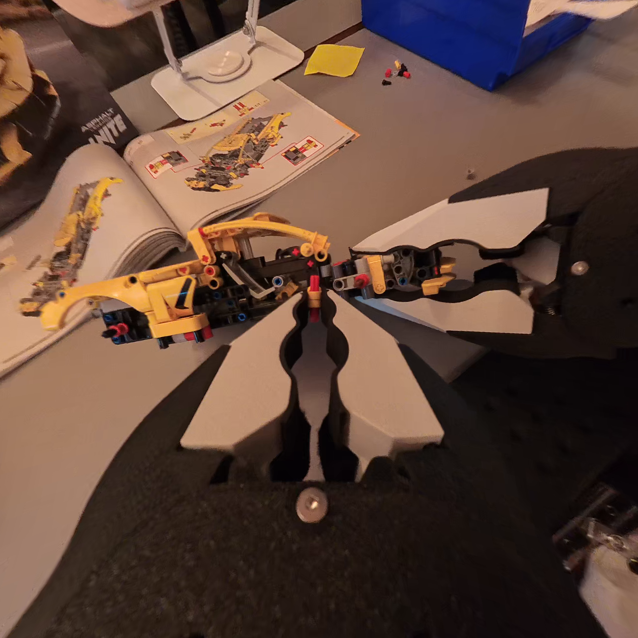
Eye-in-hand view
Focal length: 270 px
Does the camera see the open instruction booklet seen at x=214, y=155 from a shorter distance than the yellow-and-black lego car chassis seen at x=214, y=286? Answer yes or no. No
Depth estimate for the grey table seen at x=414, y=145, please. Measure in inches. 13
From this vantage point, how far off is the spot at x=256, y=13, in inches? 16
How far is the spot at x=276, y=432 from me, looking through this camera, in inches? 3
